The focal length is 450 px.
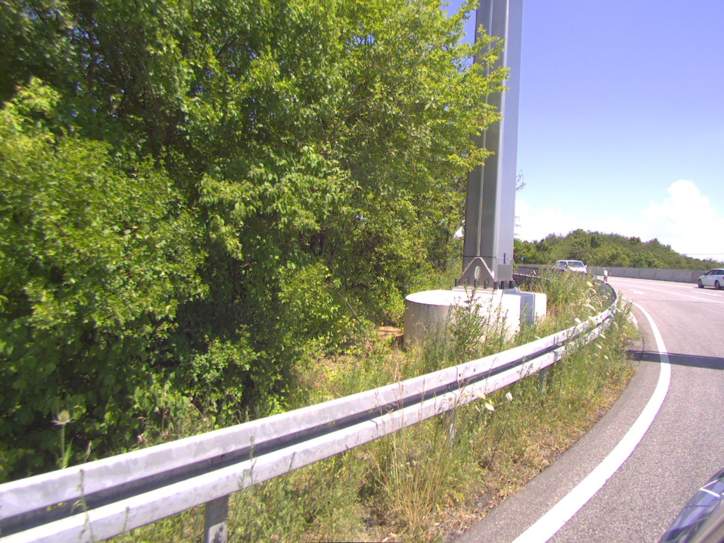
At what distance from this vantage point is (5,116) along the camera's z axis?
3.57 metres

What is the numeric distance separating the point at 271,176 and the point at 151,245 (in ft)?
4.12

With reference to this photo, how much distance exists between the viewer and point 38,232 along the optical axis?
2915 mm

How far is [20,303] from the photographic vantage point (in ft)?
9.39

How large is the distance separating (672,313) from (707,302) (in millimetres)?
6700

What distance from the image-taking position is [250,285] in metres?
4.67

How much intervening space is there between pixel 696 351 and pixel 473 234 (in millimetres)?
4528

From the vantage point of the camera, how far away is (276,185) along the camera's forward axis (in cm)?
414

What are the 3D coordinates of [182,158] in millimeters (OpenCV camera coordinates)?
(-2213, -1338, 5472)

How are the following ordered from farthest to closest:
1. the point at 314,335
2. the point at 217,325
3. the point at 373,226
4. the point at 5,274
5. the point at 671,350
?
the point at 373,226
the point at 671,350
the point at 314,335
the point at 217,325
the point at 5,274

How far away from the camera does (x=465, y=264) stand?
30.5ft

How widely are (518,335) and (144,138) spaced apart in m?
5.78

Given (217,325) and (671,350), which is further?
(671,350)

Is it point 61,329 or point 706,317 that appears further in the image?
point 706,317

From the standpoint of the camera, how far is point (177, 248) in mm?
3561

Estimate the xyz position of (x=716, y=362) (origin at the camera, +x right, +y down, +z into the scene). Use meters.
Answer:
(5.78, 1.42, 7.45)

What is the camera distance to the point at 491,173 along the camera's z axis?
910cm

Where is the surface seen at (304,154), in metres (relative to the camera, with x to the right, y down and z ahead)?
(-0.56, -1.10, 4.34)

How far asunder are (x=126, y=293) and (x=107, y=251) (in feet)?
1.38

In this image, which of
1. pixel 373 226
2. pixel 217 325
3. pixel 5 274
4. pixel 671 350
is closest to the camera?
pixel 5 274

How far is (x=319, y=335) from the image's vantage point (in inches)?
301

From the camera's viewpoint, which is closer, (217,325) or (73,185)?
(73,185)

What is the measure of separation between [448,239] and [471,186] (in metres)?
8.82
